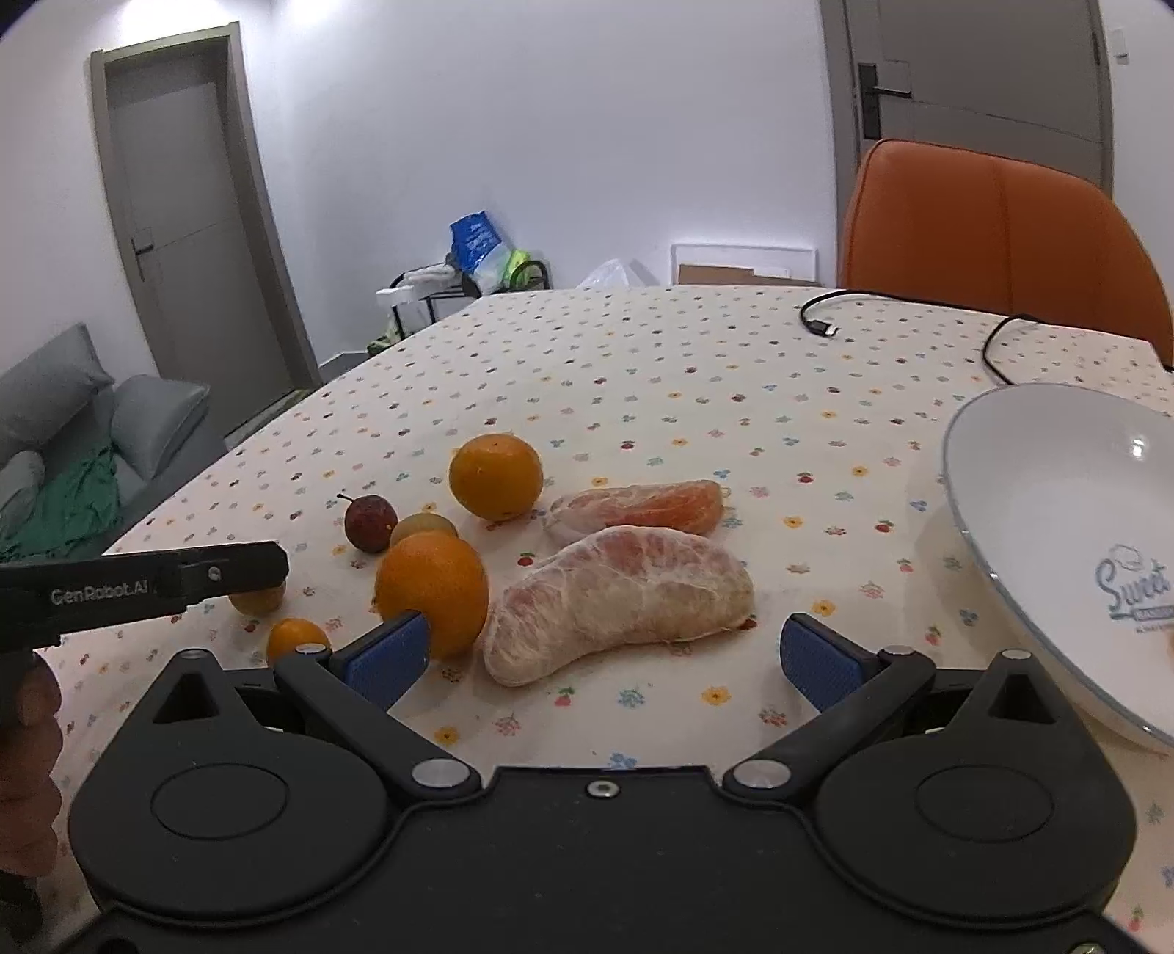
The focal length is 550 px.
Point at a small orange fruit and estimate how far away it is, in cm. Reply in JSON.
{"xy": [495, 475], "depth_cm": 22.0}
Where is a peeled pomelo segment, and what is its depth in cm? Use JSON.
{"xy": [690, 505], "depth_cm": 20.1}
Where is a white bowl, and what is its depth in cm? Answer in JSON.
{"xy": [1057, 475], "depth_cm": 18.6}
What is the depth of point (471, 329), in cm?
47.3
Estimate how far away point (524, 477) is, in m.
0.223
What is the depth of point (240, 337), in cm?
218.0
